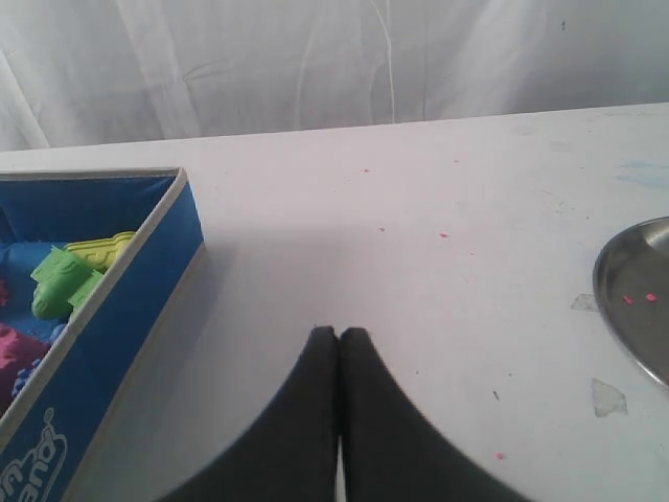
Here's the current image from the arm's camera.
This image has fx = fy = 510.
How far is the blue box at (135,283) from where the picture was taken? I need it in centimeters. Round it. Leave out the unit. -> 39
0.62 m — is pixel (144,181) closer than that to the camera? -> Yes.
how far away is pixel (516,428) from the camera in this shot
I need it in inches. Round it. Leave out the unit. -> 13
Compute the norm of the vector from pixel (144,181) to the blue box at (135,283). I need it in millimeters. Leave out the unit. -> 132
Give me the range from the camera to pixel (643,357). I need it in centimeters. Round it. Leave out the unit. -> 36
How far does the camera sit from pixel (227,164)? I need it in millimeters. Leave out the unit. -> 674
